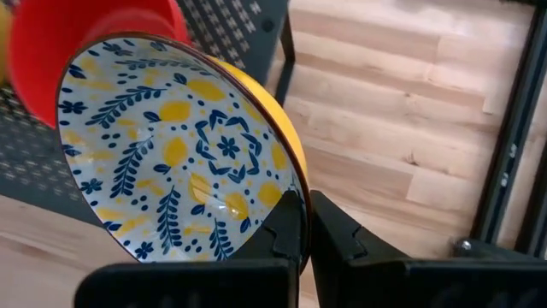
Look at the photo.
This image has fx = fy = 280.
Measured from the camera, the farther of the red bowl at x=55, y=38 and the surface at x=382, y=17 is the surface at x=382, y=17.
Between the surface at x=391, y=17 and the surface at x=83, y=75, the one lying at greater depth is the surface at x=391, y=17.
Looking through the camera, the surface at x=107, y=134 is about 14.1 cm away.
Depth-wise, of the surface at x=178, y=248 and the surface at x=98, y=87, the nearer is the surface at x=98, y=87.
